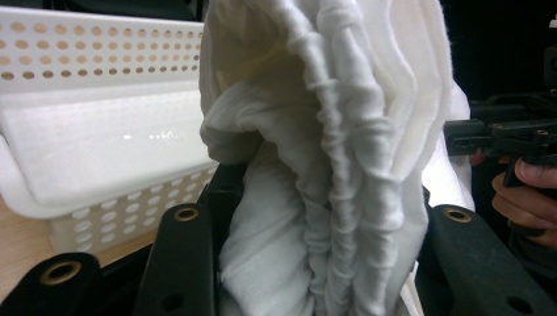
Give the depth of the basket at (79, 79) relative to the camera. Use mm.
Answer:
302
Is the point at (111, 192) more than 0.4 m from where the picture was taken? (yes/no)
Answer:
No.
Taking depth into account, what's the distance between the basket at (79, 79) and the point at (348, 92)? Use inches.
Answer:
13.4
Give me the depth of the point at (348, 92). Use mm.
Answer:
56
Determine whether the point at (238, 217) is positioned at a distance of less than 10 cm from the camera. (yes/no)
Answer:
Yes.
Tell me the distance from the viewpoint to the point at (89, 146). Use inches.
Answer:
10.6
